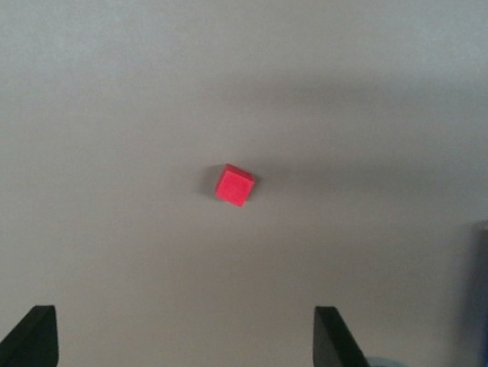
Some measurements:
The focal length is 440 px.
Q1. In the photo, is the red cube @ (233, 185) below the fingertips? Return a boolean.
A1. False.

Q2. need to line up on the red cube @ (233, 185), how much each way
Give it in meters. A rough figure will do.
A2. Right 0.03m / up 0.01m.

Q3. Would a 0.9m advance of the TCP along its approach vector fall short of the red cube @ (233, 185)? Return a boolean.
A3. False

